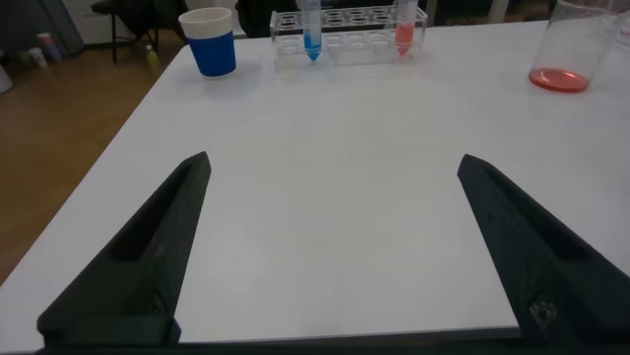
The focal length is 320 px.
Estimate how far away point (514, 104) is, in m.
0.411
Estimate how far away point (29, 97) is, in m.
2.130
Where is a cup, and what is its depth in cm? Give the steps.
Position in the image: (207, 23)
Opposite edges: (189, 44), (234, 40)
Span in pixels = sqrt((234 - 189)^2 + (44 - 40)^2) = 45 px
Actual span ≈ 6.5 cm
Distance = focal length * actual span / span in pixels = 320 * 6.5 / 45 = 46.2 cm
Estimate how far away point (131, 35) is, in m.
2.713
